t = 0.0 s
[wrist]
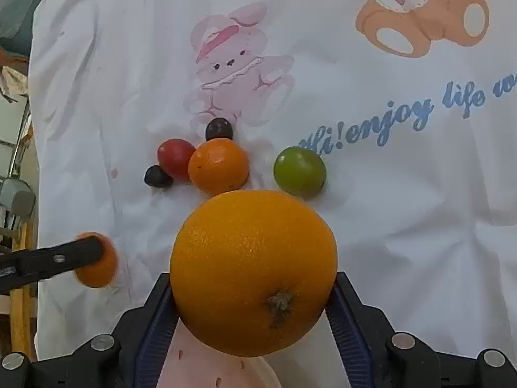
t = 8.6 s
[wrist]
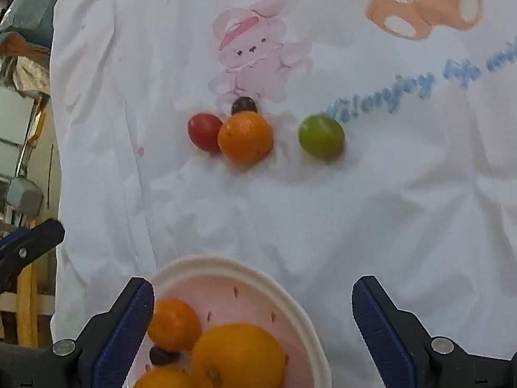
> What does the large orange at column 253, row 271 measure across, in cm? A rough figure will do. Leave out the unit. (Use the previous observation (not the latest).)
5
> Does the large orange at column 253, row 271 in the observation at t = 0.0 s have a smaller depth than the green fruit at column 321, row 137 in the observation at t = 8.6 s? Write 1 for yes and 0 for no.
1
